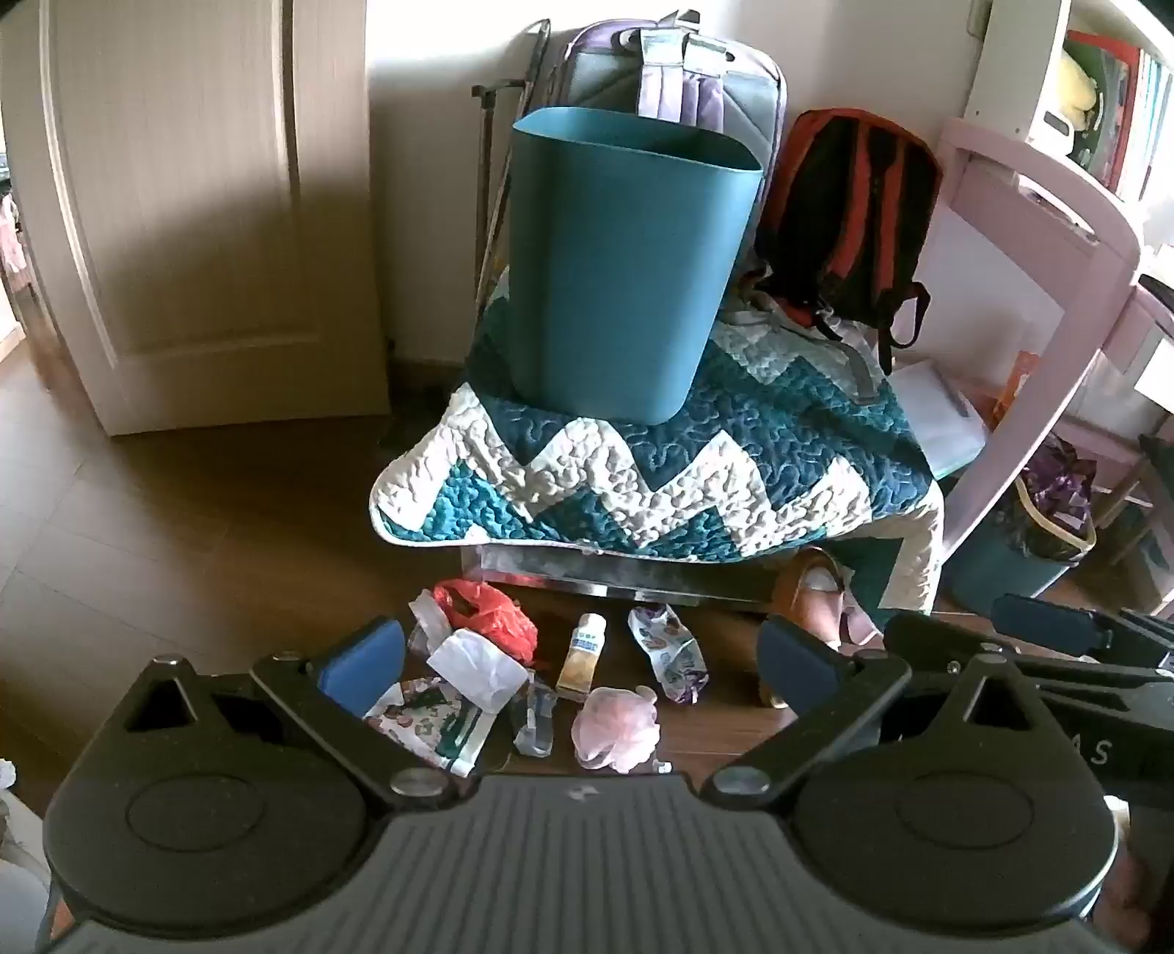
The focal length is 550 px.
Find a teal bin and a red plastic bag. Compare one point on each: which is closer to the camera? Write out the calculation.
Teal bin: at (624, 258), depth: about 43.5 cm
Red plastic bag: at (487, 613), depth: about 76.6 cm
Compare the depths: 43.5 < 76.6
Answer: teal bin
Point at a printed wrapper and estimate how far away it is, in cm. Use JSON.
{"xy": [668, 650], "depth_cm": 79.2}
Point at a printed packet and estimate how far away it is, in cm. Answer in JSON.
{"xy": [434, 722], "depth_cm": 67.7}
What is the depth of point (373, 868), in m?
0.044
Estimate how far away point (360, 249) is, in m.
0.837
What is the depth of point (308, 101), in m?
0.615
